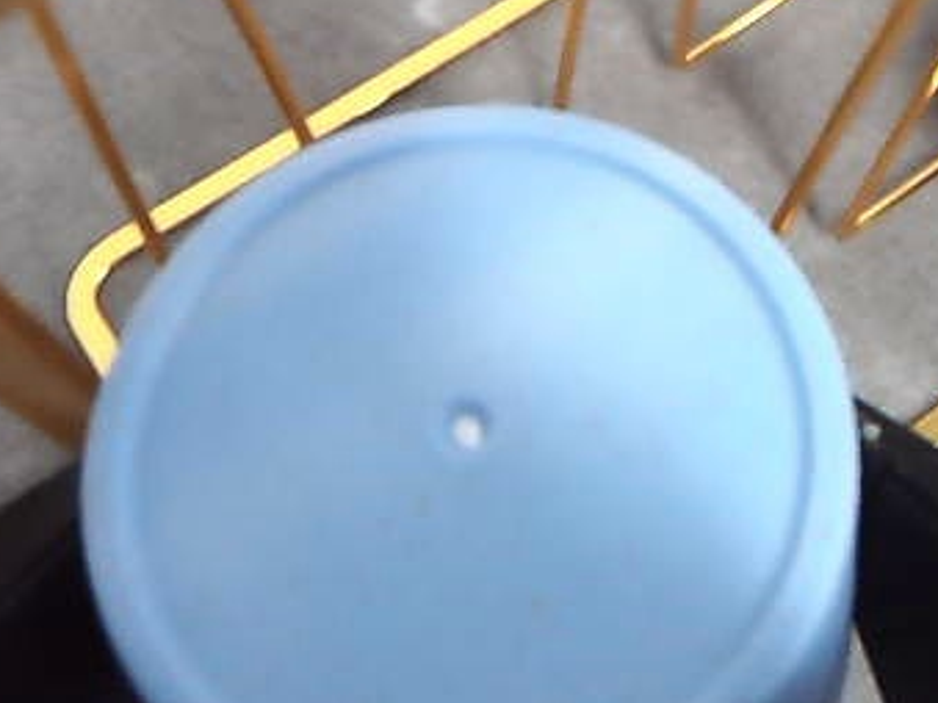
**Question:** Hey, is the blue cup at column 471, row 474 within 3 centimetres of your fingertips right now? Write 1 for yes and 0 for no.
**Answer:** 0

